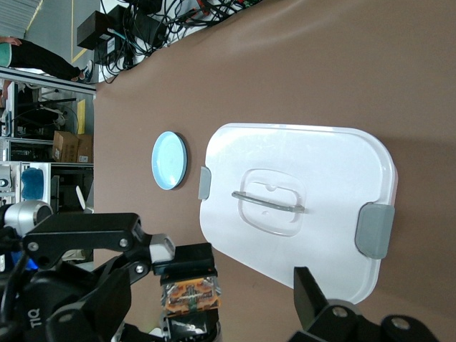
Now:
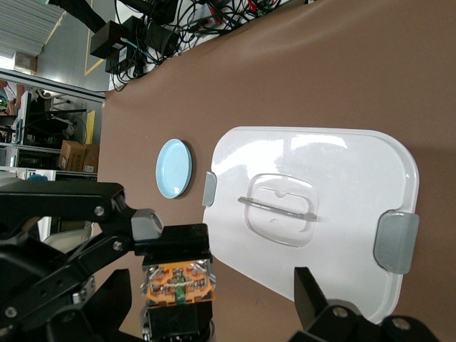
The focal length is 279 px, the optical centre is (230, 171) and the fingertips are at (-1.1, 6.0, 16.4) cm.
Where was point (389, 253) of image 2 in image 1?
[369, 241]
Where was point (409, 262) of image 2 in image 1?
[386, 248]
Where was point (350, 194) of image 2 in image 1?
[334, 188]
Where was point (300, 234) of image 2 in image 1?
[290, 224]
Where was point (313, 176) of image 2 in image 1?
[300, 171]
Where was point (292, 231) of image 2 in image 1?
[283, 222]
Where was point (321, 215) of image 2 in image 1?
[308, 207]
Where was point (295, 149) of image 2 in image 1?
[283, 146]
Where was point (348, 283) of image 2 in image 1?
[333, 268]
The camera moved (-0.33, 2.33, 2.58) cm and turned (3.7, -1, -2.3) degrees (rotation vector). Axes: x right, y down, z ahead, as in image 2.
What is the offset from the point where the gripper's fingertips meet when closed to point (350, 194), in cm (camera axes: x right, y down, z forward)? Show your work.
Same point in image 1: (334, 188)
Lens distortion: small
With the camera's turn undone = (334, 188) rotated by (-3.7, 1, 2.3) degrees = (339, 211)
Disparity in y = 211 - 194 = 17 px
Pixels from centre = 211 - 171 = 40 px
Depth = (focal length × move down - pixels from centre × move ahead) / disparity = (279 × 2.33 - 40 × 2.58) / 17 = (650.07 - 103.2) / 17 = 546.87 / 17 = 32.2 cm
Right of the camera ≈ 14.0 cm
Down from the camera ≈ 2.7 cm
Offset = (right, down, depth) - fingertips = (14.0, 2.7, 32.2) - (-1.1, 6.0, 16.4) = (15.1, -3.3, 15.8) cm
Between the fingers? no
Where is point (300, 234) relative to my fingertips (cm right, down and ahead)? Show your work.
Same point in image 1: (290, 224)
Lens distortion: small
With the camera's turn undone = (290, 224) rotated by (-3.7, 1, 2.3) degrees = (293, 246)
Disparity in y = 246 - 234 = 12 px
Pixels from centre = 246 - 171 = 75 px
Depth = (focal length × move down - pixels from centre × move ahead) / disparity = (279 × 2.33 - 75 × 2.58) / 12 = (650.07 - 193.5) / 12 = 456.57 / 12 = 38.0 cm
Right of the camera = (x - centre x) × depth / focal length = (300 - 230) × 38.0 / 279 = 9.5 cm
Down from the camera = (y - centre y) × depth / focal length = (234 - 171) × 38.0 / 279 = 8.6 cm
Offset = (right, down, depth) - fingertips = (9.5, 8.6, 38.0) - (-1.1, 6.0, 16.4) = (10.6, 2.6, 21.6) cm
Between the fingers? no
